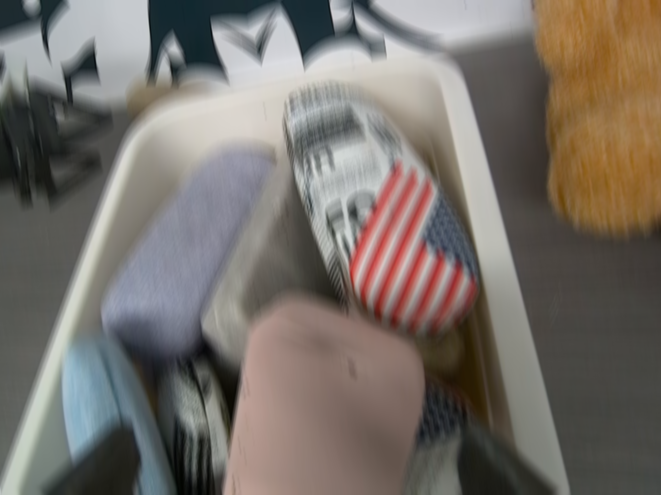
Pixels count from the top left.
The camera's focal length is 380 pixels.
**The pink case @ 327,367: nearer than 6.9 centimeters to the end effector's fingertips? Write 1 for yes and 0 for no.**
1

